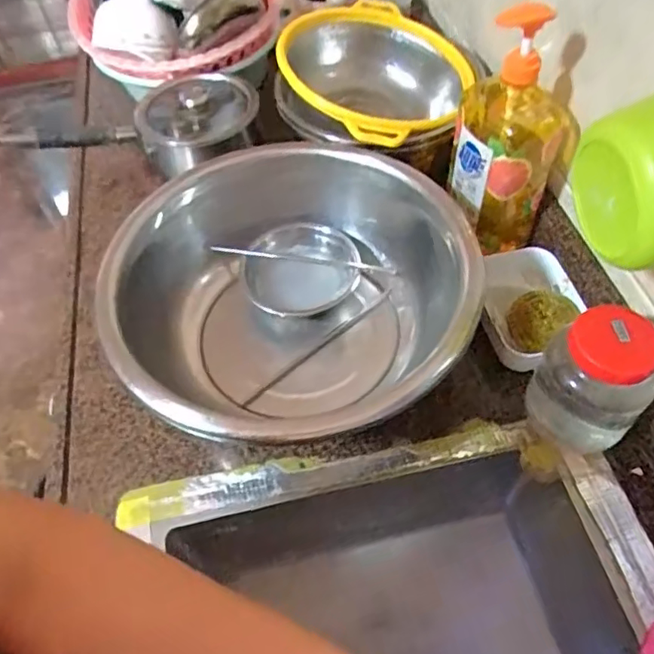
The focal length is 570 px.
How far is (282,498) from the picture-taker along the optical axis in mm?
580

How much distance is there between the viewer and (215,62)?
83.9cm

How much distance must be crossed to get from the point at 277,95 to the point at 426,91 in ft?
0.668

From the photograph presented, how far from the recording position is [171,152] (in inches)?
30.31

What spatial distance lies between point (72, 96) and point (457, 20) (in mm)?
1889

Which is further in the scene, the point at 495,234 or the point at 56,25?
the point at 56,25

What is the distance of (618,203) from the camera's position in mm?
416

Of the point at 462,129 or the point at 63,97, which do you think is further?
the point at 63,97

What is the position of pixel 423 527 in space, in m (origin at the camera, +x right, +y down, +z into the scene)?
(0.127, 0.262, 0.745)

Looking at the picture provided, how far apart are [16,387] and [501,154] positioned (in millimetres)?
1453

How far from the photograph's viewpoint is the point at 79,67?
2.156m

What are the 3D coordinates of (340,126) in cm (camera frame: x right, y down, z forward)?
(1.7, -24.5, 69.6)

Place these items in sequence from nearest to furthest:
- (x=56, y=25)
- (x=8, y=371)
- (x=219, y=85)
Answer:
(x=219, y=85), (x=8, y=371), (x=56, y=25)

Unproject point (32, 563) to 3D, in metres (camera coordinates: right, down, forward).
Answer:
(-0.163, 0.131, 0.315)

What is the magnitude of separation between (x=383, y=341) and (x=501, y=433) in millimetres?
168

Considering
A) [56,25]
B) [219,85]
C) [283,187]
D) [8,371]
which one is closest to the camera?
[283,187]

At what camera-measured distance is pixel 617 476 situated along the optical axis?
577 millimetres

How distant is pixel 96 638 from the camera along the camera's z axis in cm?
33.4

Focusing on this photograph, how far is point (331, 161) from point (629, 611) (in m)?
0.553

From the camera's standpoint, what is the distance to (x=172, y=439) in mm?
615

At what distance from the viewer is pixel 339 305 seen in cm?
68.5

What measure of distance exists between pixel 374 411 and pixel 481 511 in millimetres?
348

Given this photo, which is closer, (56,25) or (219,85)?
(219,85)
